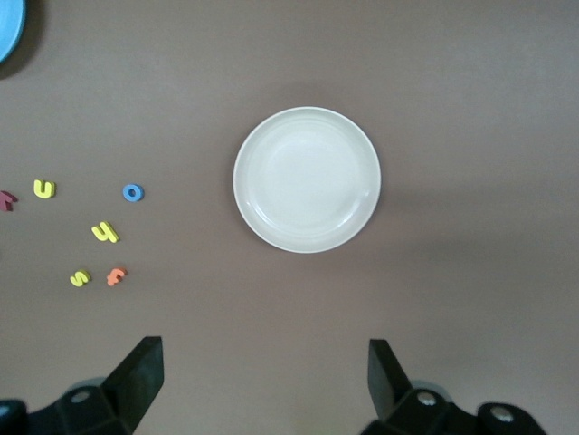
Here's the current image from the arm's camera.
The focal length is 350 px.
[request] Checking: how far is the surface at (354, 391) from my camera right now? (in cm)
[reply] Looks like 58.5 centimetres.
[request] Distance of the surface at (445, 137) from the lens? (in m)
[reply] It's about 0.484 metres away.
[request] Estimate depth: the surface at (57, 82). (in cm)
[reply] It's roughly 46.2 centimetres from the lens.
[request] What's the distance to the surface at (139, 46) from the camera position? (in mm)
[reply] About 452 millimetres.
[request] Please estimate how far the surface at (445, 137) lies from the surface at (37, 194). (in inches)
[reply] I'd say 22.7 inches.
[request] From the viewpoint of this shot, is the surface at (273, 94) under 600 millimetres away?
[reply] Yes
